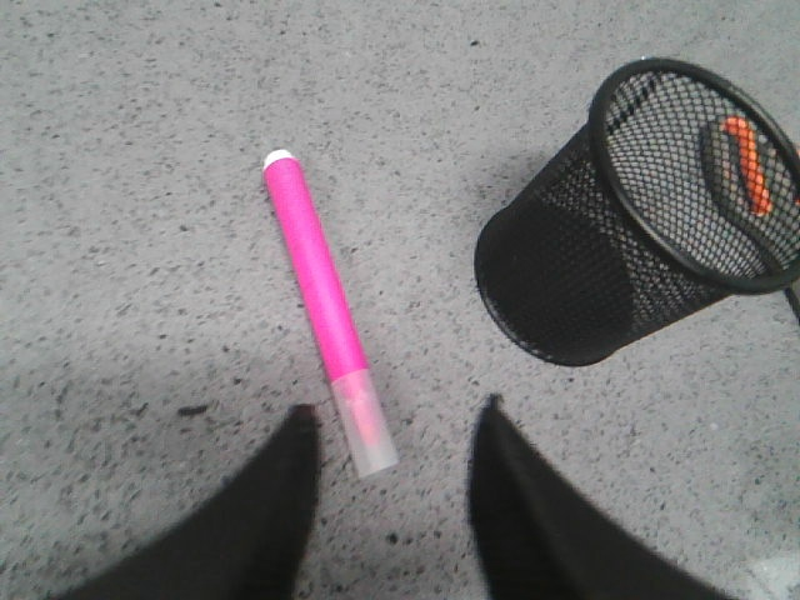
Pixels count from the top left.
1. How far forward is the pen, measured from the fingertips along where the gripper points? Measure in m. Just the number.
0.116
2. left or right of the jaws: the pen
left
